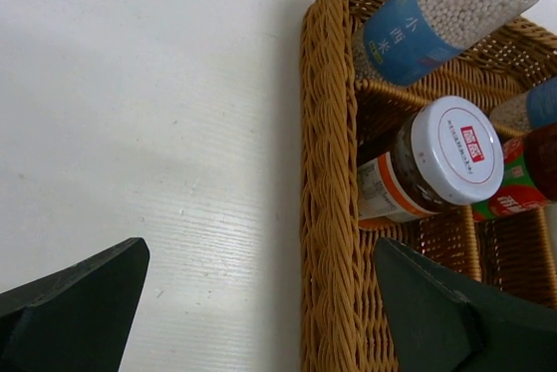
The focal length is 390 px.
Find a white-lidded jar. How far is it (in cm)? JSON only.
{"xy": [441, 164], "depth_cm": 20.0}
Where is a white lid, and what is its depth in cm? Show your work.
Location: (456, 149)
Endpoints: (433, 103), (481, 200)
Size in pixels = sqrt((481 - 433)^2 + (200 - 103)^2) = 108 px
Physical size ≈ 5.9 cm
Depth = focal length * physical size / size in pixels = 390 * 5.9 / 108 = 21.3 cm
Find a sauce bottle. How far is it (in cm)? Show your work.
Location: (552, 161)
Endpoints: (527, 133), (545, 204)
Size in pixels = sqrt((545 - 527)^2 + (204 - 133)^2) = 73 px
Physical size ≈ 4.9 cm
Depth = focal length * physical size / size in pixels = 390 * 4.9 / 73 = 26.2 cm
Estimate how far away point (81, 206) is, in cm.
22.1
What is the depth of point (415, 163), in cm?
20.9
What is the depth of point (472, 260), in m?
0.255
